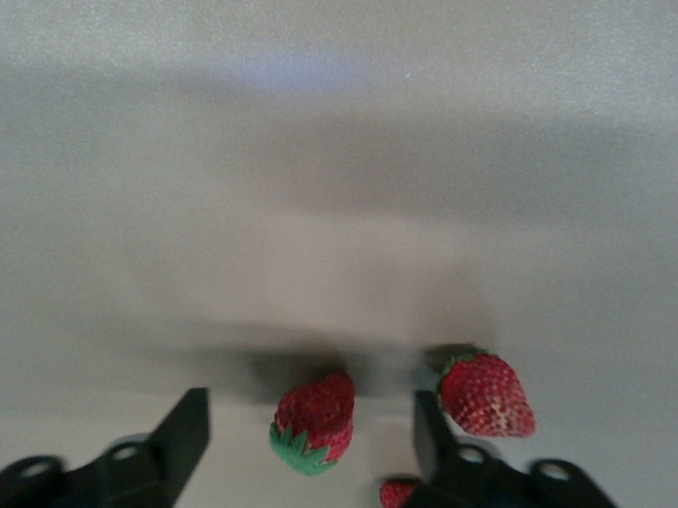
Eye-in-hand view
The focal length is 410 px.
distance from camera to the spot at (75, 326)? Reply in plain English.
The spot at (75, 326) is at a depth of 0.163 meters.
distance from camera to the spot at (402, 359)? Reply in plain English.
The spot at (402, 359) is at a depth of 0.168 meters.
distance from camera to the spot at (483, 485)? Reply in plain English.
The spot at (483, 485) is at a depth of 0.097 meters.
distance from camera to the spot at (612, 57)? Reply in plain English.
The spot at (612, 57) is at a depth of 0.126 meters.
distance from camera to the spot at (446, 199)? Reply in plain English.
The spot at (446, 199) is at a depth of 0.143 meters.
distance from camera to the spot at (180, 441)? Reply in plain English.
The spot at (180, 441) is at a depth of 0.126 meters.
